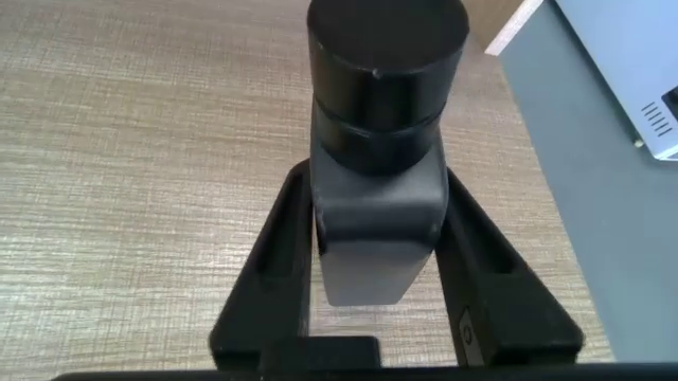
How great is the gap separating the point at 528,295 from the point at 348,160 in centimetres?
5.0

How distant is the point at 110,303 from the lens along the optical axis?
146 millimetres

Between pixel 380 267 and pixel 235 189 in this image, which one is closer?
pixel 380 267

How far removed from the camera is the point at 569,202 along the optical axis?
1.246 m

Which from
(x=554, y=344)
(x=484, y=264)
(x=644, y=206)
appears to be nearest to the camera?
(x=554, y=344)

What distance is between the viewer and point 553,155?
1.339 m

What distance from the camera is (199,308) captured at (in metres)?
0.155

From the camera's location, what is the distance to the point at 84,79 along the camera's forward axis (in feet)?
0.629

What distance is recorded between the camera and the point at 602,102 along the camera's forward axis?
1.570 meters

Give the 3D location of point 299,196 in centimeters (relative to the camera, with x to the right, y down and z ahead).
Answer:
(-1.1, 0.2, 10.3)

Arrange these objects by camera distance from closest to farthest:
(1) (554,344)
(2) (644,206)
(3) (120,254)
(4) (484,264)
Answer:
(1) (554,344), (4) (484,264), (3) (120,254), (2) (644,206)

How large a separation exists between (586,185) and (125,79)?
5.075 ft

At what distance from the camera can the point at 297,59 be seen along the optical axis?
24.1 centimetres

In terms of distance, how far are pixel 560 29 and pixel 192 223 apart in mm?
2209

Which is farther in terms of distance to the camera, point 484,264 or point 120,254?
point 120,254

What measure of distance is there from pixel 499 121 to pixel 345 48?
0.244 meters

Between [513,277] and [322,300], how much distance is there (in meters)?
0.109

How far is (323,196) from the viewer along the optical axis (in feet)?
0.277

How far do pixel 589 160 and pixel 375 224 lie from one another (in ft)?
5.392

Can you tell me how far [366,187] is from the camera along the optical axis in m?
0.085

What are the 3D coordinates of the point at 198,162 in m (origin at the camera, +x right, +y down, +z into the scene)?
(-0.076, -0.015, 0.190)

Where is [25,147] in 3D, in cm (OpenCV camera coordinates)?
(-15.2, -2.0, 16.7)
